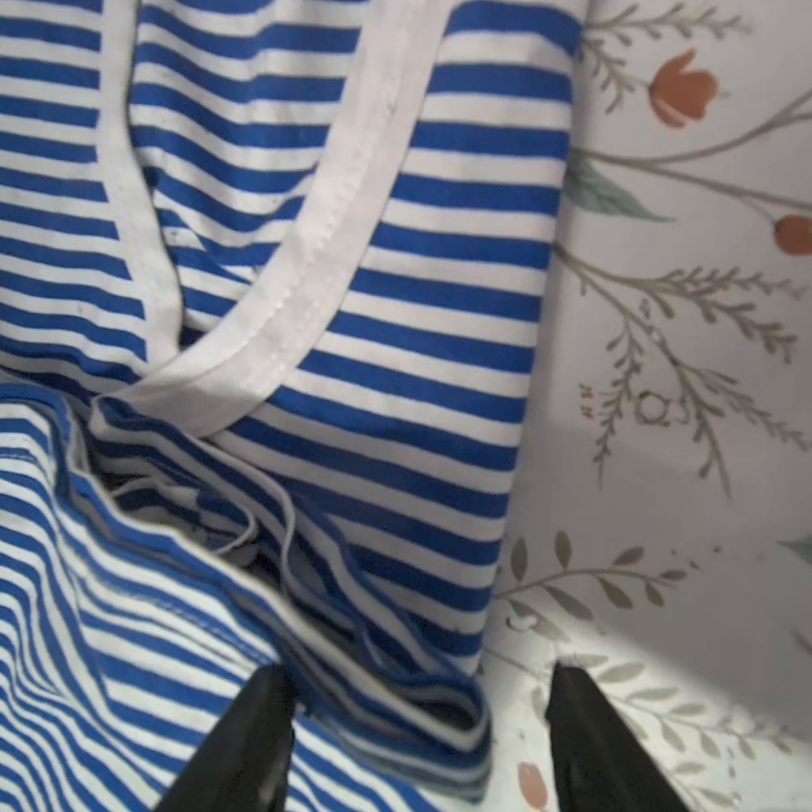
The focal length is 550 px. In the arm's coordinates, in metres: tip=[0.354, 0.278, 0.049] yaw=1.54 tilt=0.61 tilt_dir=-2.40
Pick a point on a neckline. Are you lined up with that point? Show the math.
Neckline: pixel (254, 350)
Going straight down, the gripper lands at: (451, 652)
Gap right in the image ≈ -0.047 m
Gap up in the image ≈ 0.057 m
Image right, in the arm's axes = (cos(yaw), sin(yaw)) = (cos(1.54), sin(1.54)) = (0.031, 1.000)
Image up, in the arm's axes = (-sin(yaw), cos(yaw)) = (-1.000, 0.031)
Move = gap right × image right + gap up × image up = -0.047 × (0.031, 1.000) + 0.057 × (-1.000, 0.031) = (-0.058, -0.045) m
Goal = tip + move = (0.354, 0.278) + (-0.058, -0.045) = (0.296, 0.233) m
Length of the move = √((-0.058)² + (-0.045)²) = 0.073 m
Lined up (within 0.02 m)? 0.073 ≥ 0.02, so no
